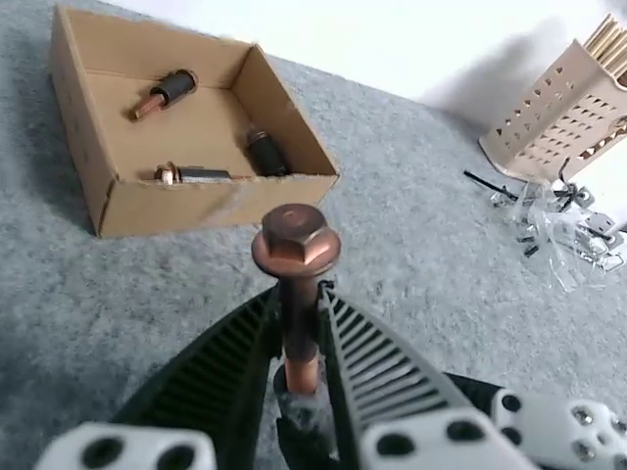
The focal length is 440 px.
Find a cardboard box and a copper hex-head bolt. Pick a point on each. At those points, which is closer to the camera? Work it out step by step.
Cardboard box: at (201, 208), depth ≈ 26.0 cm
Copper hex-head bolt: at (295, 258), depth ≈ 9.9 cm
Depths: 9.9 < 26.0
Answer: copper hex-head bolt
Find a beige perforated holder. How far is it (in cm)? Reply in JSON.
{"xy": [562, 117], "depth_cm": 52.5}
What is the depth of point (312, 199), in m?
0.313
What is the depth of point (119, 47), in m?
0.313
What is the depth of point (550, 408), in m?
0.126
